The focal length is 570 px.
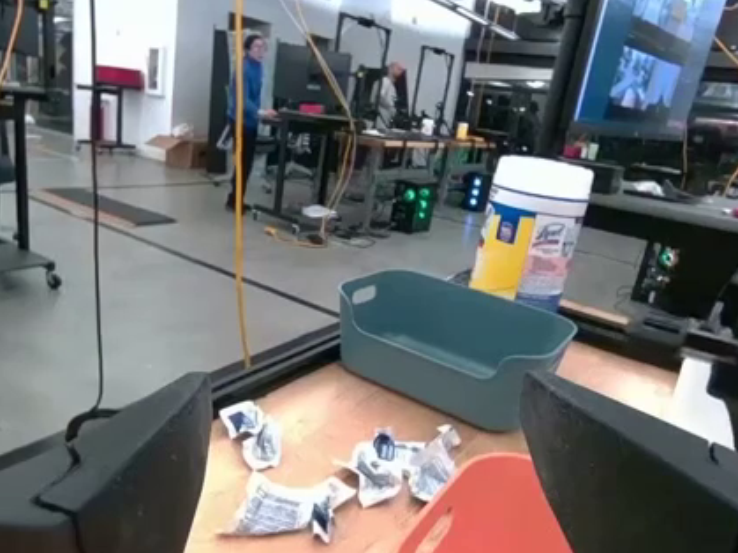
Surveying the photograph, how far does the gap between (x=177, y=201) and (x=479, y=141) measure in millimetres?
2498

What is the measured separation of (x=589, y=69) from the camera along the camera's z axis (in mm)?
956

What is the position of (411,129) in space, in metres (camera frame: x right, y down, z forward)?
(0.319, -1.158, 4.592)

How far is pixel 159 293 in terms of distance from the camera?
2764 mm

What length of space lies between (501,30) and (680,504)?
533.8 cm

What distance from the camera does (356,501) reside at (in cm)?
37.2

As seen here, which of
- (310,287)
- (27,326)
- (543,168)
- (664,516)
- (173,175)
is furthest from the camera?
(173,175)

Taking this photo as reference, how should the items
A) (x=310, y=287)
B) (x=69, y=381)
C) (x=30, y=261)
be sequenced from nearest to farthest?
(x=69, y=381), (x=30, y=261), (x=310, y=287)

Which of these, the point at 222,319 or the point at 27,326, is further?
the point at 222,319

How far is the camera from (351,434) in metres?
0.44

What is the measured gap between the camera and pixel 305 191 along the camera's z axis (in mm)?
5071

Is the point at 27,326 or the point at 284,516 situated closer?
the point at 284,516

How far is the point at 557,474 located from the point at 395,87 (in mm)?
4677

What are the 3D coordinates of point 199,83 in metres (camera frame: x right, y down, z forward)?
(-1.604, -1.820, 5.289)

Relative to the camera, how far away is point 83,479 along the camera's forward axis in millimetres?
61

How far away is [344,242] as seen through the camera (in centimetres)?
424.7

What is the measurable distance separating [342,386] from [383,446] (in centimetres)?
9.5

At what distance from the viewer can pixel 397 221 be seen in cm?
483.5

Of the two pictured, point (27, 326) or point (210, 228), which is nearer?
point (27, 326)

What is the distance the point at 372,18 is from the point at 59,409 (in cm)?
446.9

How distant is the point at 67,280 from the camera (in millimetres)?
2739

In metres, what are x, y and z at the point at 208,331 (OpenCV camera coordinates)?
(-0.709, 0.245, 2.451)

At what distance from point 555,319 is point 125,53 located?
18.402ft
